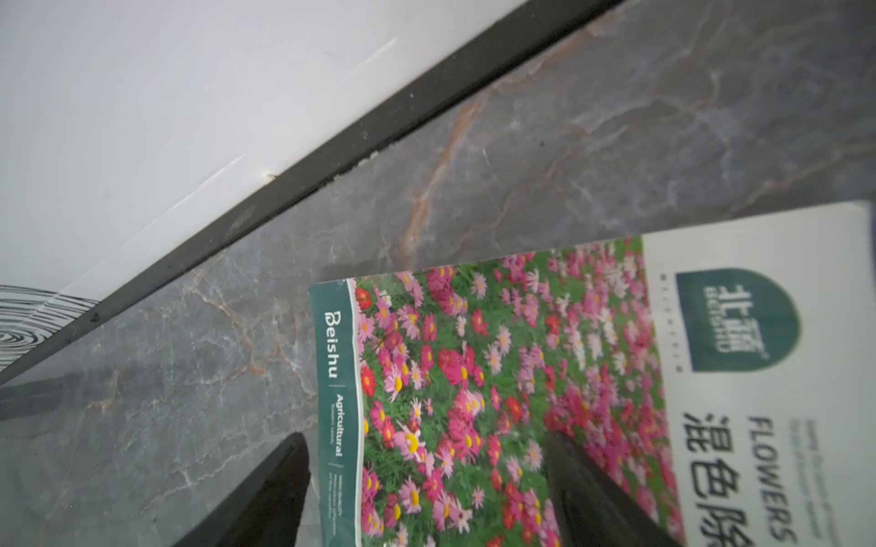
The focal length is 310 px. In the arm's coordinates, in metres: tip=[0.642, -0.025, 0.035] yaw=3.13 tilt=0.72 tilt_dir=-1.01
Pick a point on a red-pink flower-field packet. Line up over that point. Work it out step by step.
Red-pink flower-field packet: pixel (522, 354)
Spot straight below the gripper: (451, 427)
Offset right in the image ≈ 0.025 m
Offset up in the image ≈ 0.025 m
Image right, in the arm's axes = (cos(yaw), sin(yaw)) = (cos(3.13), sin(3.13)) = (-1.000, 0.012)
Image up, in the arm's axes = (-sin(yaw), cos(yaw)) = (-0.012, -1.000)
Move = offset right × image right + offset up × image up = 0.025 × (-1.000, 0.012) + 0.025 × (-0.012, -1.000) = (-0.025, -0.025) m
Goal = tip + move = (0.642, -0.025) + (-0.025, -0.025) = (0.617, -0.050) m
Distance to move = √((-0.025)² + (-0.025)²) = 0.035 m
Already lined up (within 0.02 m)? 0.035 ≥ 0.02, so no
